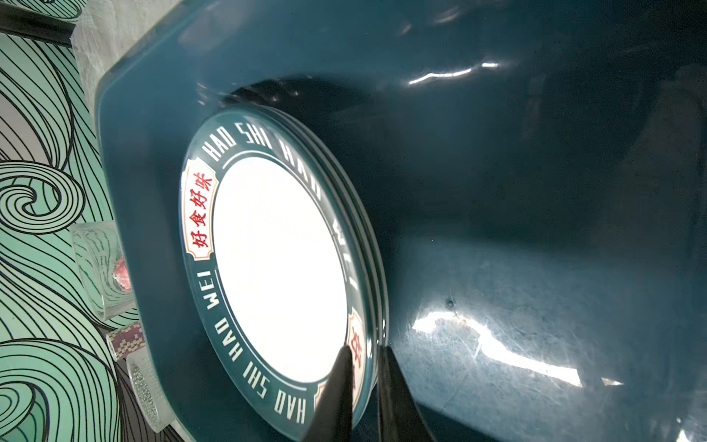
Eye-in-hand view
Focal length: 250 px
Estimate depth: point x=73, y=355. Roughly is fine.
Around 46 cm.
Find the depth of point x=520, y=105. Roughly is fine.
About 10 cm.
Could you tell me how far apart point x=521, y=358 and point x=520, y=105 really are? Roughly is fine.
It's about 10 cm.
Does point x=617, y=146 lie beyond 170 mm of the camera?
No
